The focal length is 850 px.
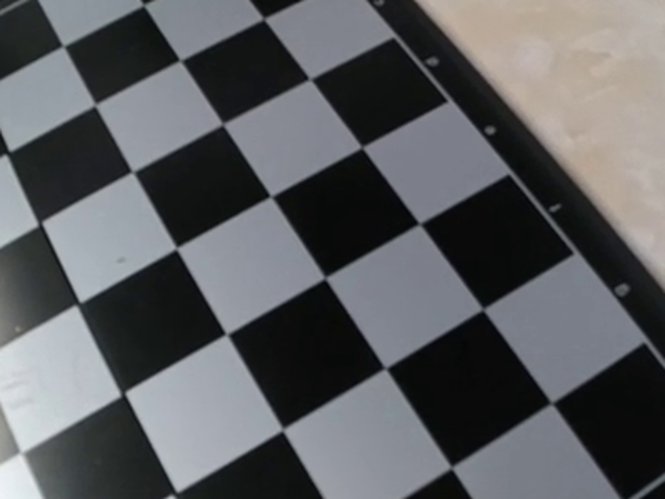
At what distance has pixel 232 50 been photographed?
277mm

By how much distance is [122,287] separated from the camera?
9.42 inches

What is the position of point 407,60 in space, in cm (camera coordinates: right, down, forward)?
(2.4, -6.0, 26.9)

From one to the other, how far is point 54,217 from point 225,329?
67mm

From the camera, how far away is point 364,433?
0.215 metres

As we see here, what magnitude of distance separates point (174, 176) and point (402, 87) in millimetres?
76

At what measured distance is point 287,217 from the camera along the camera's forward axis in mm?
246

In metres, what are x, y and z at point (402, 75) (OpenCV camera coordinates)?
(0.022, -0.055, 0.267)

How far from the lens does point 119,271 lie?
242 millimetres

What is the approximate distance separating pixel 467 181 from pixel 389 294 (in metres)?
0.043

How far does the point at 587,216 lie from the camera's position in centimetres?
23.9

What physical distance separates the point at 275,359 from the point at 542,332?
0.236ft

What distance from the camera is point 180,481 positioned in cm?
21.2

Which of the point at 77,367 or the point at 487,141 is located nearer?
the point at 77,367

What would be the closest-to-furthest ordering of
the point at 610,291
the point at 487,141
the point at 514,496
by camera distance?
the point at 514,496 → the point at 610,291 → the point at 487,141

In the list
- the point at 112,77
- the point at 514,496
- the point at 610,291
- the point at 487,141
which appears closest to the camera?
the point at 514,496

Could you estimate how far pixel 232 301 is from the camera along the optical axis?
23.5cm

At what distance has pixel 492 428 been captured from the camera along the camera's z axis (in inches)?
8.39

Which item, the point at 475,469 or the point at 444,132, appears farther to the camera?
the point at 444,132

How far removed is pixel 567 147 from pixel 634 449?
105mm

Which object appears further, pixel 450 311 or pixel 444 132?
pixel 444 132

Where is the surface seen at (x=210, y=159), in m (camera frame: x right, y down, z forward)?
(-0.037, -0.027, 0.257)

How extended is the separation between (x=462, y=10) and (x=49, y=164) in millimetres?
153
